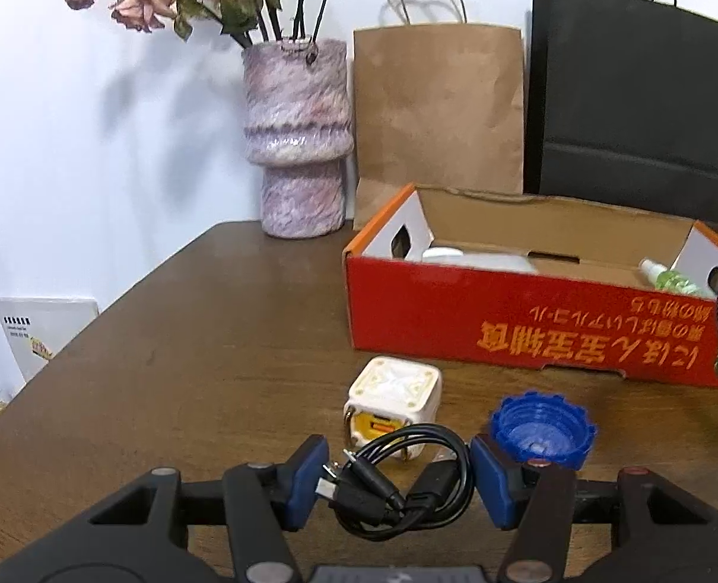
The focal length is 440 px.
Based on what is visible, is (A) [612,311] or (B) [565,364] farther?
(B) [565,364]

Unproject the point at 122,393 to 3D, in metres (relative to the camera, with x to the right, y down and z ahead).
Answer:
(-0.169, 0.067, 0.276)

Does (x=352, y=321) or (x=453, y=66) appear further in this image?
(x=453, y=66)

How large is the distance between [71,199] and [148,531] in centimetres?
85.7

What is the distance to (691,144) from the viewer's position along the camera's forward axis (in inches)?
15.37

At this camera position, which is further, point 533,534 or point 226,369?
point 226,369

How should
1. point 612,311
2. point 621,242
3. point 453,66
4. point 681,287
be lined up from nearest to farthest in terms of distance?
point 612,311 < point 681,287 < point 621,242 < point 453,66

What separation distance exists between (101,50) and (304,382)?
27.46 inches

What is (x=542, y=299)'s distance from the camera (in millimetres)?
251

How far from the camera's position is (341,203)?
56.3 cm

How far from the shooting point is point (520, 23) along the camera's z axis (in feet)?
1.560

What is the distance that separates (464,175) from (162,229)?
50.3 centimetres

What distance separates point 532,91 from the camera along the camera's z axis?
0.469 meters

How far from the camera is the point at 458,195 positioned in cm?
46.4

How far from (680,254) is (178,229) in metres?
0.726

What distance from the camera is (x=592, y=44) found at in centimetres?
38.2

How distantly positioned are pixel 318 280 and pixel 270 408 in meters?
0.188

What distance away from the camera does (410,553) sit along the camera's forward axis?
0.536 feet

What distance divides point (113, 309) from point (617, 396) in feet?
1.460

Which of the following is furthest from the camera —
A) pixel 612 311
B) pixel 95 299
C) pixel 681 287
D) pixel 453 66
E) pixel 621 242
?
pixel 95 299

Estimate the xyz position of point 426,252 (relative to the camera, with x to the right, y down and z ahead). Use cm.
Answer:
(6.6, -3.8, 43.0)

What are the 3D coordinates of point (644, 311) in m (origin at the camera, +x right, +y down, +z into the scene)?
(0.175, 0.008, 0.232)

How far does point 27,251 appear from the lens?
0.783m
